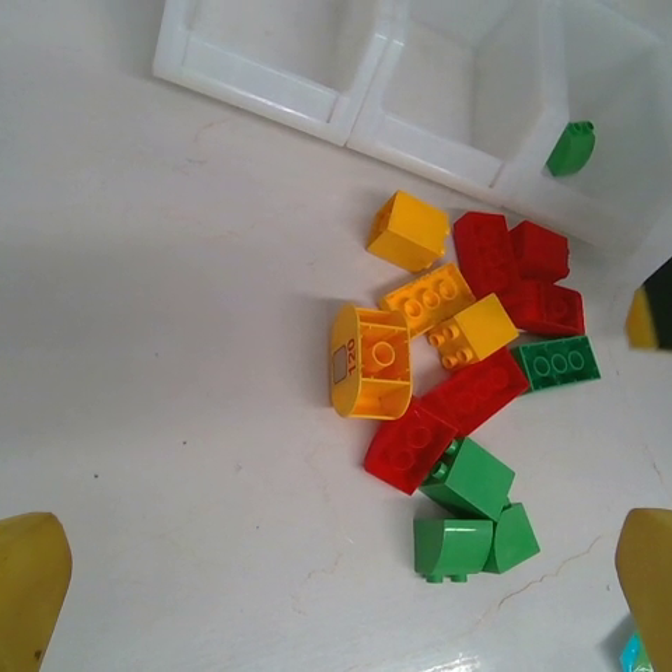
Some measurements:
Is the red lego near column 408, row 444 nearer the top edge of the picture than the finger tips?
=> Yes.
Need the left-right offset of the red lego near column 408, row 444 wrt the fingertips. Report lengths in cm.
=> Right: 3.9 cm.
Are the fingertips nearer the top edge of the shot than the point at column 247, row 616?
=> Yes.
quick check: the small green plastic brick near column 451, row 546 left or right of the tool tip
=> Right.
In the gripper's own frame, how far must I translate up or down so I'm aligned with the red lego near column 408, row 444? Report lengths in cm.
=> Down: 11.7 cm.
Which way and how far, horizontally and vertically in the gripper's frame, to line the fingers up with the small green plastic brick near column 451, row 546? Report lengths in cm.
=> Right: 6.0 cm and down: 15.4 cm.
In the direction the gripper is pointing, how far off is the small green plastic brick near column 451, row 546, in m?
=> Approximately 0.144 m.
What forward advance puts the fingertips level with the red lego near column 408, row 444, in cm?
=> Approximately 18.3 cm.
